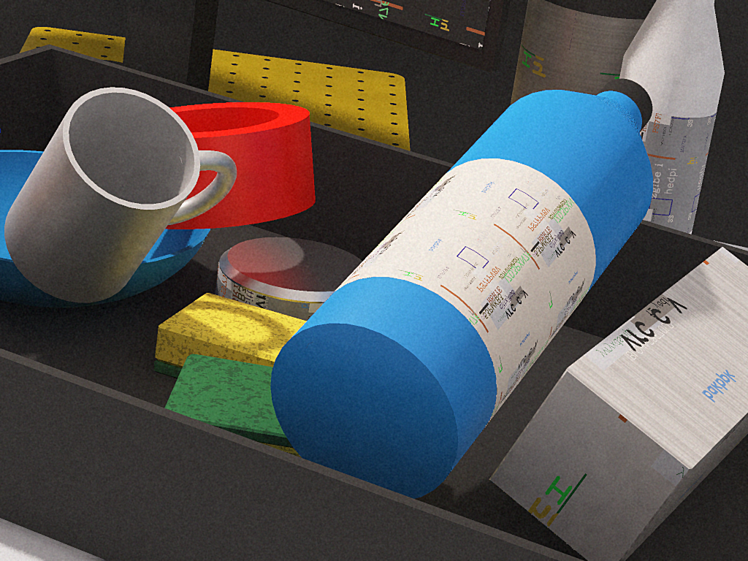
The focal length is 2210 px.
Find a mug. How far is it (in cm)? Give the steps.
Location: (97, 226)
Endpoints: (37, 287), (177, 115)
Size in the image = sqrt((177 - 37)^2 + (287 - 115)^2) = 222 px
True size ≈ 11.2 cm
Depth = focal length * true size / size in the image = 2210 * 11.2 / 222 = 111.5 cm
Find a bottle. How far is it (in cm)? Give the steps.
Location: (467, 290)
Endpoints: (403, 219), (554, 335)
Size in the image = sqrt((554 - 403)^2 + (335 - 219)^2) = 190 px
True size ≈ 8.6 cm
Depth = focal length * true size / size in the image = 2210 * 8.6 / 190 = 100.0 cm
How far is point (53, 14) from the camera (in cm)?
181.7
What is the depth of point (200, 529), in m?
0.912
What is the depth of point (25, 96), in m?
1.357
